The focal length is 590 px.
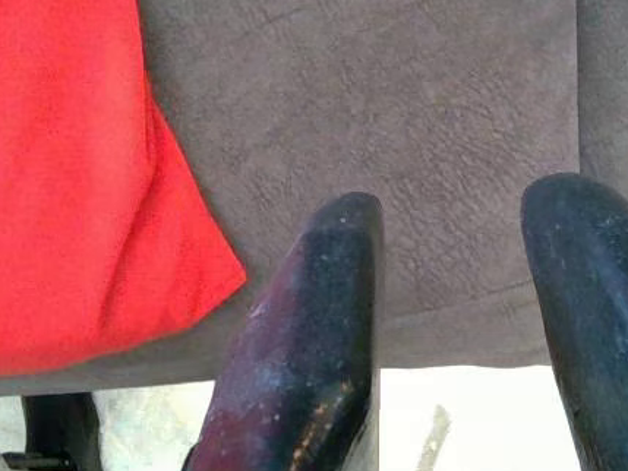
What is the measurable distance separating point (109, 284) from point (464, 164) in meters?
0.132

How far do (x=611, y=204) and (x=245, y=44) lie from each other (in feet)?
0.532

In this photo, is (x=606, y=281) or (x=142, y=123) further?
(x=142, y=123)

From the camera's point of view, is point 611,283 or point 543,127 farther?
point 543,127

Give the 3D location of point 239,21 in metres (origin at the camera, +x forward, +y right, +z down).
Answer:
(0.208, -0.026, -0.076)

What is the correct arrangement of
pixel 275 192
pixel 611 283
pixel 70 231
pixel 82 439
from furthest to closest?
pixel 82 439, pixel 275 192, pixel 70 231, pixel 611 283

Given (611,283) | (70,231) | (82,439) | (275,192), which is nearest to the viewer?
(611,283)

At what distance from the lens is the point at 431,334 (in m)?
0.248

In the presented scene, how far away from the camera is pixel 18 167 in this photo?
0.175 m

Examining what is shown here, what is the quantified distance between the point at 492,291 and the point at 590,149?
0.228 ft

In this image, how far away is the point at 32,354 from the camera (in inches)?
7.43

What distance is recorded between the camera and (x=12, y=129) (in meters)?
0.173

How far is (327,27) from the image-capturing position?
209 millimetres

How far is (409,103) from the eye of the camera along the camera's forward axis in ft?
0.703

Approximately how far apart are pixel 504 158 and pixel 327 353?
7.20 inches

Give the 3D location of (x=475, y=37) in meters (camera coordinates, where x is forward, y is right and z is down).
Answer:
(0.215, 0.061, -0.075)

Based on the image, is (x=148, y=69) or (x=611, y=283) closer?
(x=611, y=283)

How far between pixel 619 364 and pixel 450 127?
16.9cm

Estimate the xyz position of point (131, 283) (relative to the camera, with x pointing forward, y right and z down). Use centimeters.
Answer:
(19.8, -5.9, 1.5)

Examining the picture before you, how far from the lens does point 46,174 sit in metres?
0.180

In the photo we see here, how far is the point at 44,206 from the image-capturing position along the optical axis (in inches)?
7.09

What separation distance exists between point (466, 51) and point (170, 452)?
585mm

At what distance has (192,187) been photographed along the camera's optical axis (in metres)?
0.214
